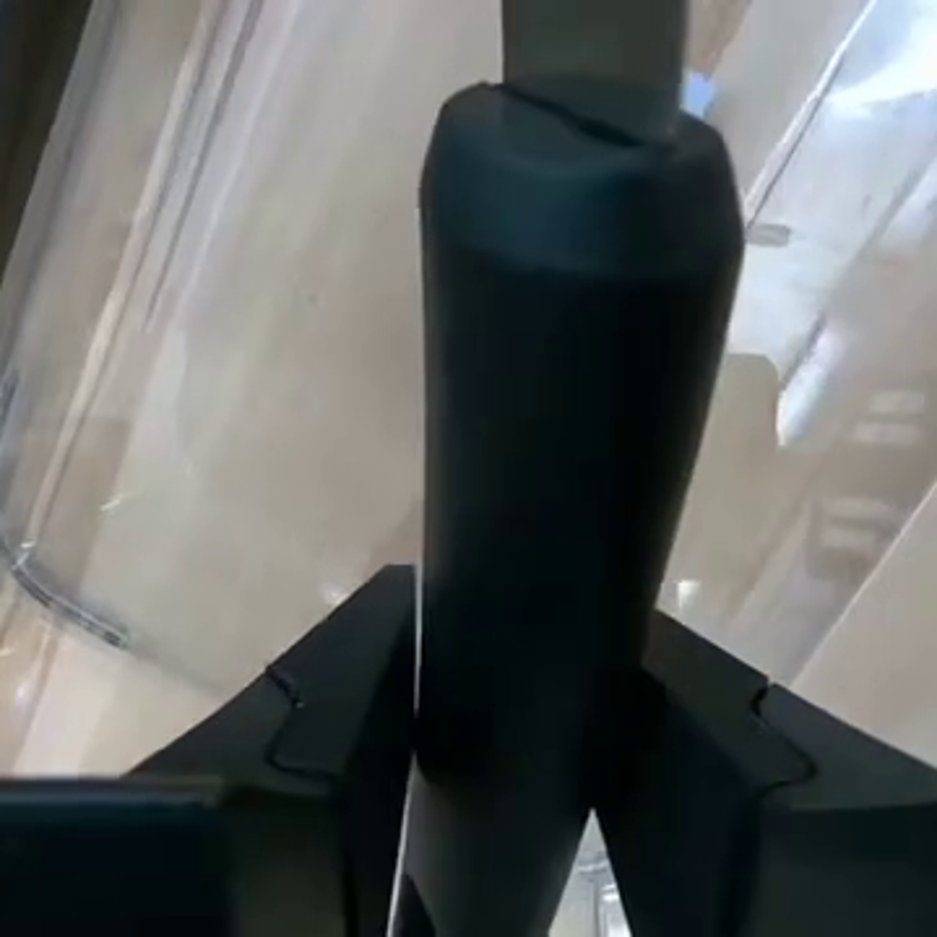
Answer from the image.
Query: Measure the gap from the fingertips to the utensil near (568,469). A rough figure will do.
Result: The utensil near (568,469) is 2 inches away.
